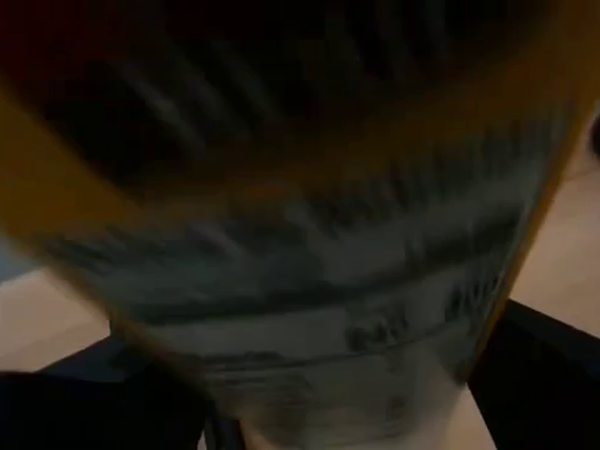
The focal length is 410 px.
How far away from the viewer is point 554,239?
0.297 meters

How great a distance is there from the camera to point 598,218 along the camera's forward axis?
29.9 cm

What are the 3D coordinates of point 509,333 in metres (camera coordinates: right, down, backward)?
(0.041, 0.021, -0.078)

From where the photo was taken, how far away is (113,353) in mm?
65

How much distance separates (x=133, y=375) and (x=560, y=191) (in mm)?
350

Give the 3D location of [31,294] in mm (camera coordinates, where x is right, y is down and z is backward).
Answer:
(-230, 60, -348)

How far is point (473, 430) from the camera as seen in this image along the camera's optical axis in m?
0.248

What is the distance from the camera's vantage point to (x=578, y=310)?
0.271 meters

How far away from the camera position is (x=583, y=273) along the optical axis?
0.926ft

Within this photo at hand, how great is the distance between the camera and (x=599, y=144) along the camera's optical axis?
0.324m

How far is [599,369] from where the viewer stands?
0.059m

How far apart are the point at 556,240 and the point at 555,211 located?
1.01 inches

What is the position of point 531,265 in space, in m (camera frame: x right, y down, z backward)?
(0.170, 0.030, -0.292)

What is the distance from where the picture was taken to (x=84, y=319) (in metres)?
0.331
